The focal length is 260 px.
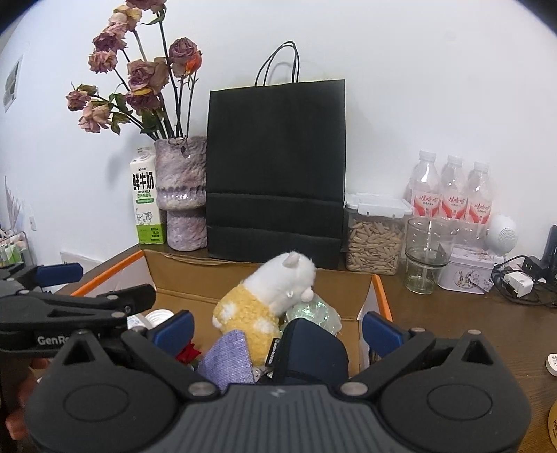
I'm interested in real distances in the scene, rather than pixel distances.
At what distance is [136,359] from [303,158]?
385mm

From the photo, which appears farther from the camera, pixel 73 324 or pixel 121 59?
pixel 121 59

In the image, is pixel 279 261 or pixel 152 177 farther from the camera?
pixel 152 177

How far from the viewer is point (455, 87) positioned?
1.149ft

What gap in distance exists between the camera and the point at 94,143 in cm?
64.8

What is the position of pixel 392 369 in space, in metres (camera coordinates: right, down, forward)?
(0.032, 0.033, 0.063)

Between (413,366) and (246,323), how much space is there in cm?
17.8

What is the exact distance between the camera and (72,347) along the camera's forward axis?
0.061 metres

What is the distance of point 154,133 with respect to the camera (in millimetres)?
462

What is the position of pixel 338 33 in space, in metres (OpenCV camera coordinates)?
(0.120, -0.443, 0.377)

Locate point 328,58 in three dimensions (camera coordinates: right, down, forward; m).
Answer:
(0.099, -0.387, 0.407)

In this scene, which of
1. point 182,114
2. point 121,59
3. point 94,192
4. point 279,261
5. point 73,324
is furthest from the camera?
point 94,192

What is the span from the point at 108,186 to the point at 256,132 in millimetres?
589

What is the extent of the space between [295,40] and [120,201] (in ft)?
2.182

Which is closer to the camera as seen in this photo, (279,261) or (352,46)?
(279,261)

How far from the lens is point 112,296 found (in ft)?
0.433

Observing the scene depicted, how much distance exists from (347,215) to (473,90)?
40.0cm

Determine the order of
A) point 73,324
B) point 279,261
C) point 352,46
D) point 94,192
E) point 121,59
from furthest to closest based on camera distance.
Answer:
point 94,192
point 121,59
point 352,46
point 279,261
point 73,324

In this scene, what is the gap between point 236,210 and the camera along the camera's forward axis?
0.463 metres

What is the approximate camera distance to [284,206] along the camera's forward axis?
17.14 inches

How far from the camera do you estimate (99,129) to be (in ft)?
1.275

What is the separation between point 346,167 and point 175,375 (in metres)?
0.501

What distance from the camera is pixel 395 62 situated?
37.1cm
